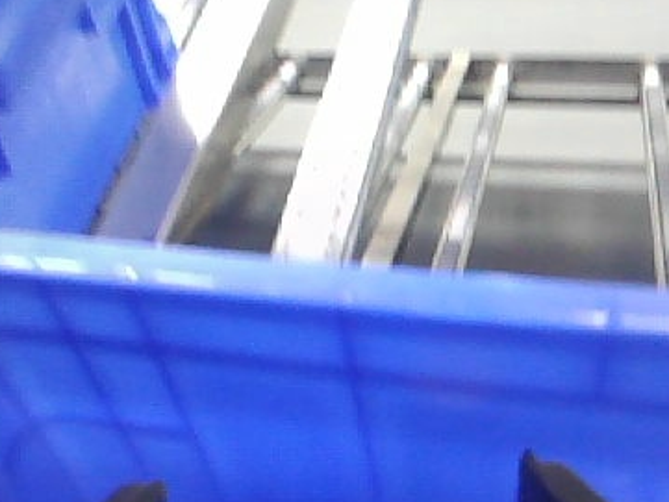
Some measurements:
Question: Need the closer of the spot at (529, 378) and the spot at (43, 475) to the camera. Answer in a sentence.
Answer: In the comparison between the spot at (529, 378) and the spot at (43, 475), the closer to the camera is the spot at (529, 378).

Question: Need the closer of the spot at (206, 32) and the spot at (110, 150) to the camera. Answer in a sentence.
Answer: In the comparison between the spot at (206, 32) and the spot at (110, 150), the closer to the camera is the spot at (110, 150).

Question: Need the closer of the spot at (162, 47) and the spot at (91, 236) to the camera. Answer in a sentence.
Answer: In the comparison between the spot at (162, 47) and the spot at (91, 236), the closer to the camera is the spot at (91, 236).

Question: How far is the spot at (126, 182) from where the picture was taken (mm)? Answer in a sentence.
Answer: The estimated depth of the spot at (126, 182) from the camera is 490 mm.

